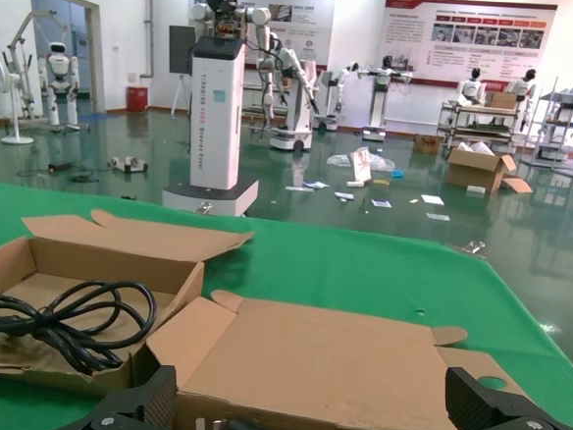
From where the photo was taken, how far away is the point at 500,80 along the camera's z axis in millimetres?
6014

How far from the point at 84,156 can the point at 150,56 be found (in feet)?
10.912

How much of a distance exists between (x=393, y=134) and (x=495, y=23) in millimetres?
2196

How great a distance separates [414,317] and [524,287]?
2239 millimetres

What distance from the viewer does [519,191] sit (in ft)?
14.628

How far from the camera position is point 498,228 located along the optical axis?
3.272 metres

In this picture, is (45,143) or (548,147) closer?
(45,143)

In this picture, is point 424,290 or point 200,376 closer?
point 200,376

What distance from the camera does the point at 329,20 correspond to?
20.442ft

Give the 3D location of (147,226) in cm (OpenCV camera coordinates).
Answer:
(-25.4, 2.1, 70.0)

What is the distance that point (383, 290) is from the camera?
1.867 ft

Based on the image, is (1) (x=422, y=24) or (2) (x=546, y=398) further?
(1) (x=422, y=24)

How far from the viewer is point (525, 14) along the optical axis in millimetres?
5739

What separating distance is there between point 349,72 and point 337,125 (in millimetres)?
877

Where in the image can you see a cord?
(63, 323)

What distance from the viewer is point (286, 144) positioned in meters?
5.660

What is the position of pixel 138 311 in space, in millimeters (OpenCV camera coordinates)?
(-180, 118, 463)

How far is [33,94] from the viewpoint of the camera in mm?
5263
